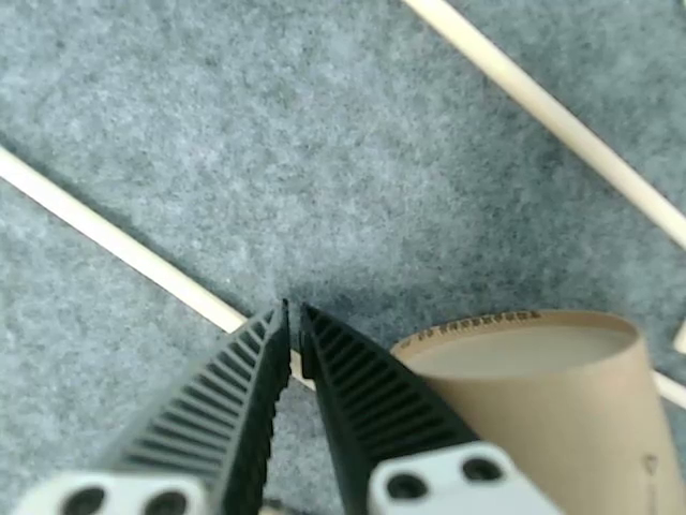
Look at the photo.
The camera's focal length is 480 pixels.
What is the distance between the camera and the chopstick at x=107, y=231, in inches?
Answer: 4.6 inches
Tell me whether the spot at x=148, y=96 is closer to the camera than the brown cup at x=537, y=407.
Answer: No
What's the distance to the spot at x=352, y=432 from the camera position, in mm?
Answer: 84 millimeters
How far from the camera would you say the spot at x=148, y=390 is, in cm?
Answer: 12.8 centimeters
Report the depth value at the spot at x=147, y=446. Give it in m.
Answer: 0.079 meters
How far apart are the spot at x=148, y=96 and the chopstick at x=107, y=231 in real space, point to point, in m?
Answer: 0.033 meters
